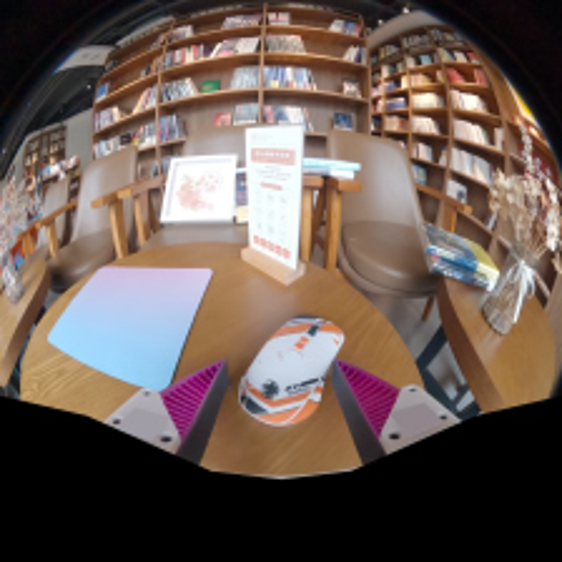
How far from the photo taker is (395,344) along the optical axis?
225mm

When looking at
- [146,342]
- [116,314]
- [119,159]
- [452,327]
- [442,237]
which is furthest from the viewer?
[119,159]

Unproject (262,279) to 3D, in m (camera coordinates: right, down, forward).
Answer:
(-0.028, -0.001, 0.320)

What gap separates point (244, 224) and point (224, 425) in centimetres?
68.3

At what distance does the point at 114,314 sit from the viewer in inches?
9.32

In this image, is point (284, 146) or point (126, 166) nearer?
point (284, 146)

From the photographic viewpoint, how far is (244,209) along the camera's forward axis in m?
0.760

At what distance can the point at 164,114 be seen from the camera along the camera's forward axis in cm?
125.0

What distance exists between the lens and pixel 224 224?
0.752m

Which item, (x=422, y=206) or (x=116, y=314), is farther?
(x=422, y=206)

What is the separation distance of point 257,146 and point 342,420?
329mm

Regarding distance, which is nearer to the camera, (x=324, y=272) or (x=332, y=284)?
(x=332, y=284)

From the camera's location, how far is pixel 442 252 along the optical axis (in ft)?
1.136

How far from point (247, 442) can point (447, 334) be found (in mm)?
338

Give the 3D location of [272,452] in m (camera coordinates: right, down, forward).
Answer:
(-0.007, 0.137, 0.134)

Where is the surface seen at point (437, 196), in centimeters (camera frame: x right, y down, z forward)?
(72.6, -38.5, 76.7)

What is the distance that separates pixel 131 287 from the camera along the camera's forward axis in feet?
0.944

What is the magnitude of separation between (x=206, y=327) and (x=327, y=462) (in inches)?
7.56

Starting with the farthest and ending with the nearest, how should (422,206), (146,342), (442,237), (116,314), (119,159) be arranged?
(422,206) → (119,159) → (442,237) → (116,314) → (146,342)

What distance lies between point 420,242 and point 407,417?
2.720 feet

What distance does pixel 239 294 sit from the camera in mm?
291

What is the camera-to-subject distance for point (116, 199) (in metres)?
0.562

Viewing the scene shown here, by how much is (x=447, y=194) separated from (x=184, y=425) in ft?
8.043
